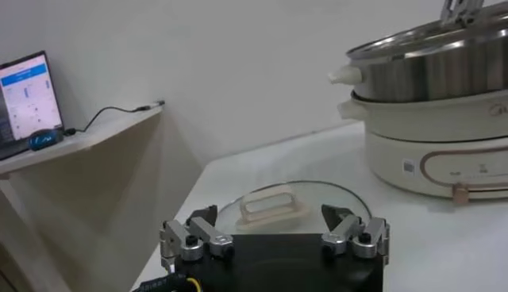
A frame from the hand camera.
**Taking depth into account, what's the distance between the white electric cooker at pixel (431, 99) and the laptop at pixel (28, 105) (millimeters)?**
1004 mm

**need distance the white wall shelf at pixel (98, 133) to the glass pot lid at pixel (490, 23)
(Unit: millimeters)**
651 mm

